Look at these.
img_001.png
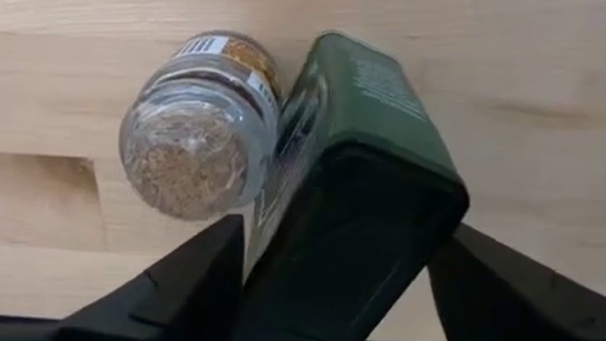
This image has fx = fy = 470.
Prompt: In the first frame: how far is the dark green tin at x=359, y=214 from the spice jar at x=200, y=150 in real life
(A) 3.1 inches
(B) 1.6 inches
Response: B

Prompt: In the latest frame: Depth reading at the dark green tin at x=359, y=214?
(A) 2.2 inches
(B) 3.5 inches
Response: B

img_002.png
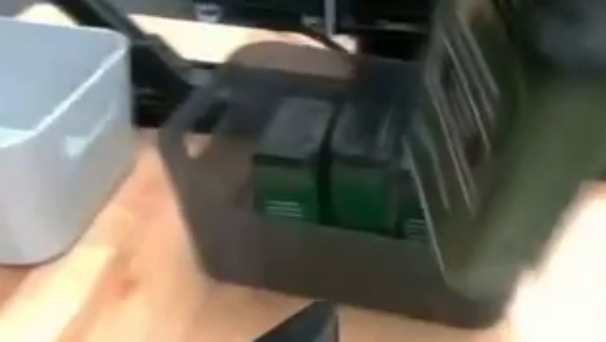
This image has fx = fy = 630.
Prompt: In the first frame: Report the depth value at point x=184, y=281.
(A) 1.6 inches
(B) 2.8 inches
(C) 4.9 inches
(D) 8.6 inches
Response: B

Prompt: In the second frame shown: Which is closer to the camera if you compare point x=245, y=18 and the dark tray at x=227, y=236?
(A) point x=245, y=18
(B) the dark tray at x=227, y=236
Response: B

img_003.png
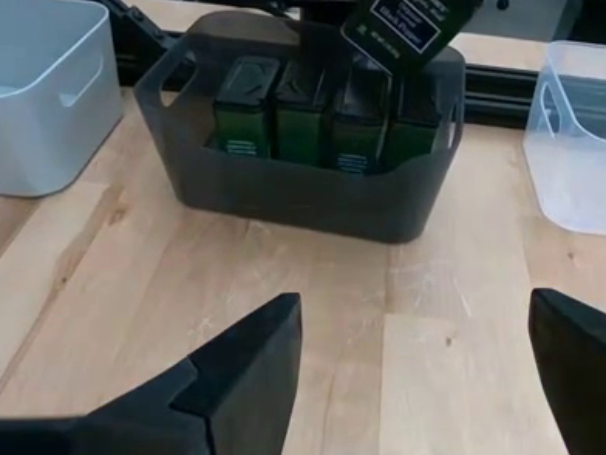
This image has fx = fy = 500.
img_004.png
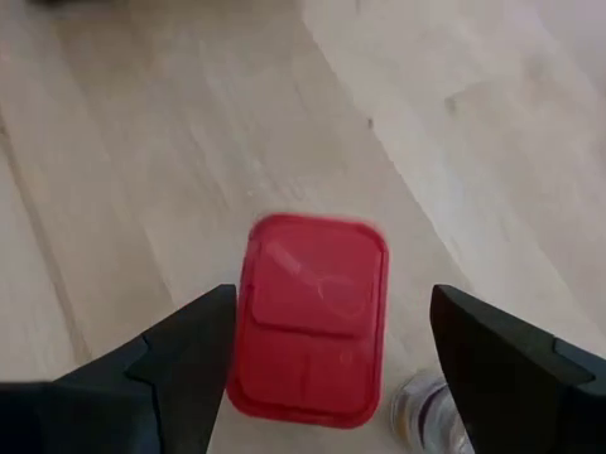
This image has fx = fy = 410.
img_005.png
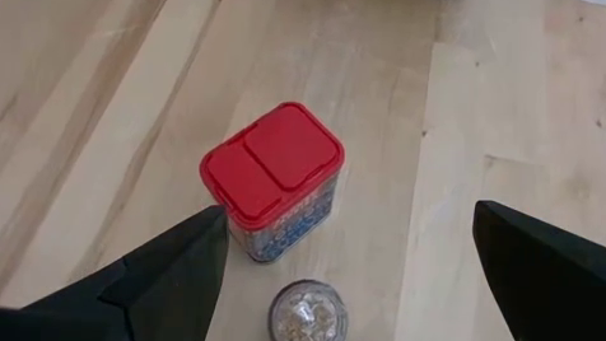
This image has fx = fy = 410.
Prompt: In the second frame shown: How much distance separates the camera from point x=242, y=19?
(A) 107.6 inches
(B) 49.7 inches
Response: A

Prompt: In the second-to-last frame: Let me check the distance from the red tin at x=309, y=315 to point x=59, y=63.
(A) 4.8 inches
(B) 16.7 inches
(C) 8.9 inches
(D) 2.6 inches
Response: C

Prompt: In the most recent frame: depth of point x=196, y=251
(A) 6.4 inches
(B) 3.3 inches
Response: B

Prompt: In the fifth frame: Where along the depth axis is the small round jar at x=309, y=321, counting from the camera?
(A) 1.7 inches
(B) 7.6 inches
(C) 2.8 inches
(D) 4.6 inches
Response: B

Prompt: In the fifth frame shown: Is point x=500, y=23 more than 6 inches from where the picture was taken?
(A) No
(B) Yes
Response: B

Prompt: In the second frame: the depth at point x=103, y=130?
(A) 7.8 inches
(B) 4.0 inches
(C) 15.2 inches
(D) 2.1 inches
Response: C

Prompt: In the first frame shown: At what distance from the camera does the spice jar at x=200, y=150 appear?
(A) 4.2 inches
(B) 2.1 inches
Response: A

